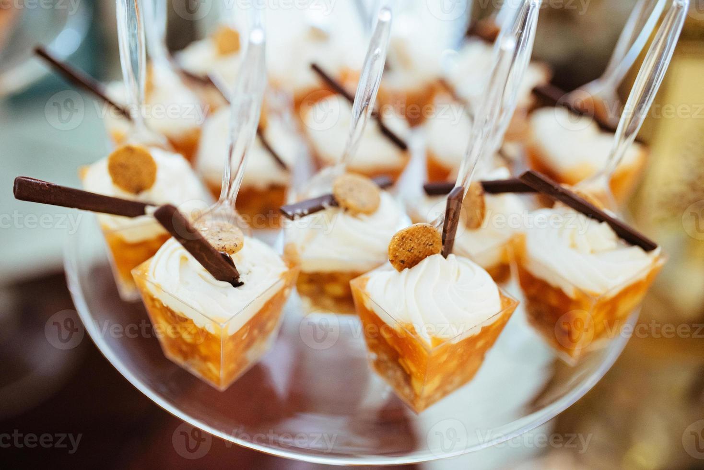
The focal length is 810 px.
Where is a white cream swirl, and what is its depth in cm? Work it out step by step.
Location: (436, 296)
Endpoints: (366, 290), (500, 302)
Span in pixels = √((500 - 366)² + (302 - 290)²) = 135 px
Actual span ≈ 4.5 cm
Distance from the camera = focal length · actual span / span in pixels = 810 · 4.5 / 135 = 27.0 cm
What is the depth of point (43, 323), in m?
0.352
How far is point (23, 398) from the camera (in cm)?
32.4
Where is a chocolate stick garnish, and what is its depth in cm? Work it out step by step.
Location: (585, 207)
Endpoints: (523, 174), (657, 247)
Span in pixels = √((657 - 523)² + (247 - 174)²) = 153 px
Actual span ≈ 5.6 cm
Distance from the camera = focal length · actual span / span in pixels = 810 · 5.6 / 153 = 29.6 cm
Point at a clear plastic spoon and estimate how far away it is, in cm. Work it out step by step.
Location: (240, 126)
Endpoints: (224, 219), (260, 13)
Span in pixels = √((260 - 224)² + (219 - 13)²) = 209 px
Actual span ≈ 7.2 cm
Distance from the camera = focal length · actual span / span in pixels = 810 · 7.2 / 209 = 27.9 cm
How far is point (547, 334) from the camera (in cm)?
32.2
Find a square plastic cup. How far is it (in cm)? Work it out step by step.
Location: (422, 358)
Endpoints: (366, 341), (484, 355)
Span in pixels = √((484 - 366)² + (355 - 341)²) = 119 px
Actual span ≈ 4.1 cm
Distance from the camera = focal length · actual span / span in pixels = 810 · 4.1 / 119 = 27.9 cm
